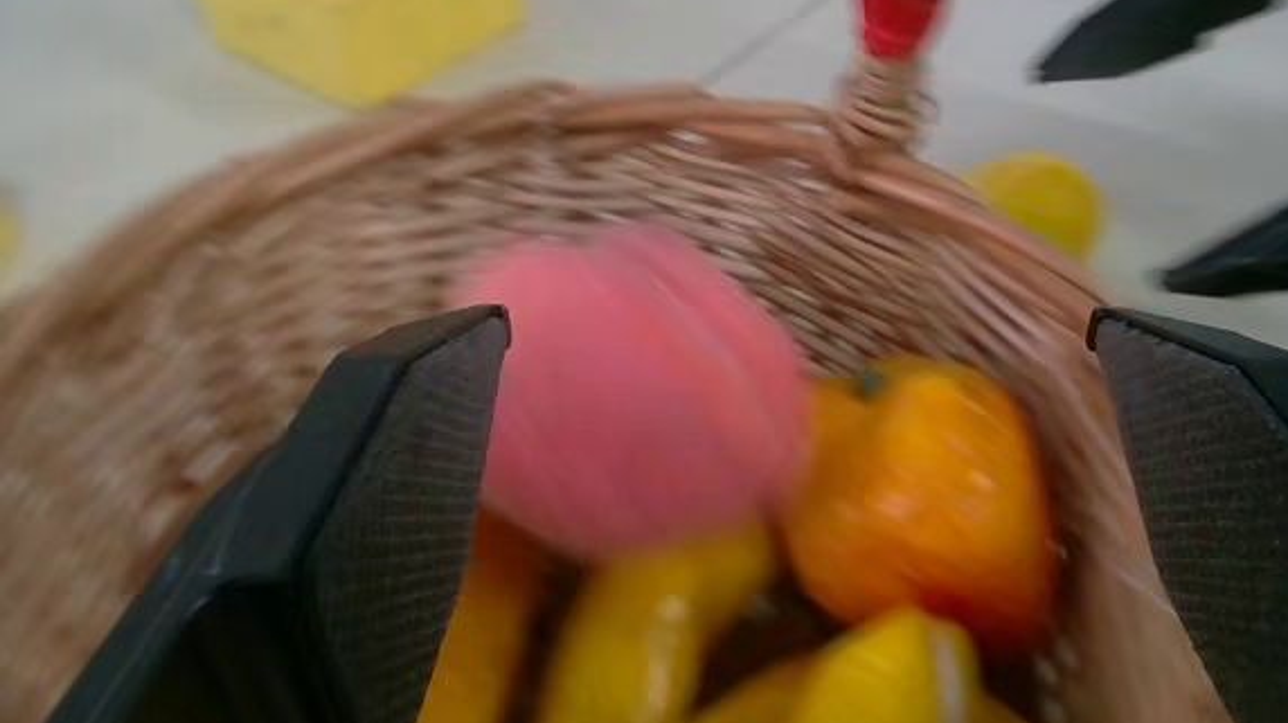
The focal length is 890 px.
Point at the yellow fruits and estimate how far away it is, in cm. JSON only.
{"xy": [640, 656], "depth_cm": 16.0}
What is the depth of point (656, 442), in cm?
16.3
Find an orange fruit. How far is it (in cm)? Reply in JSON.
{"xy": [931, 498], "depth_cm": 16.0}
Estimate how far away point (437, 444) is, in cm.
8.2
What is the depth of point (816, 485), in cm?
17.0
